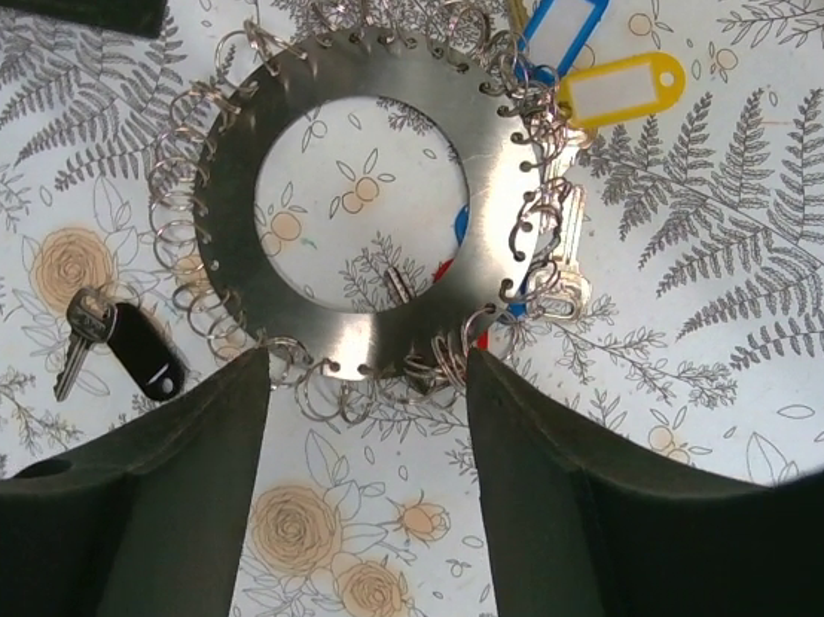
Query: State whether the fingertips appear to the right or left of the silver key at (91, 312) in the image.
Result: Right
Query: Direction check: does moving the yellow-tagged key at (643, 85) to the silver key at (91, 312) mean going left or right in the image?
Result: Left
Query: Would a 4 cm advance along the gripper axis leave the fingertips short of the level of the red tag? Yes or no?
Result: Yes
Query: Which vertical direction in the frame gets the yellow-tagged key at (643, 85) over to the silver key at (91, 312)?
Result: Down
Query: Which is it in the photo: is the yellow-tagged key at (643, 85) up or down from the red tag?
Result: Up
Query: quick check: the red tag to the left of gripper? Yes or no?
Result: No
